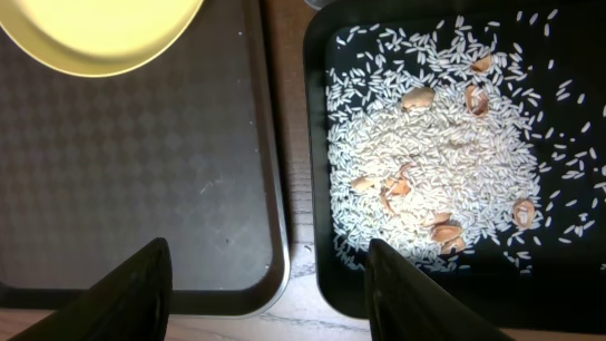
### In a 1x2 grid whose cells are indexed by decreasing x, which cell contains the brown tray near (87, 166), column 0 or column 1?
column 1

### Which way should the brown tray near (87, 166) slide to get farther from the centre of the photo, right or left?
left

